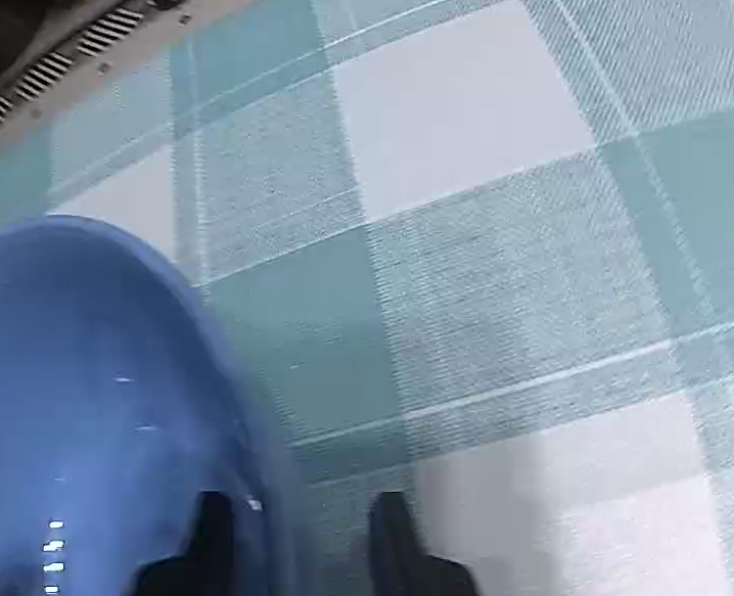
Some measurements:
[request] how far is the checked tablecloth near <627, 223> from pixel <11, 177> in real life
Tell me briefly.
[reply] 11.7 inches
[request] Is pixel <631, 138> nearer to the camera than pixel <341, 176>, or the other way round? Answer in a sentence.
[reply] Pixel <631, 138> is in front.
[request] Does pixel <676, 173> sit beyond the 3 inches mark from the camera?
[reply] yep
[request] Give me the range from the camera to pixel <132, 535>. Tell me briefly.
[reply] Close to 6.7 inches.
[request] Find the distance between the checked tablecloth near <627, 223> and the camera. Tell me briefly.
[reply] 6.7 inches from the camera.
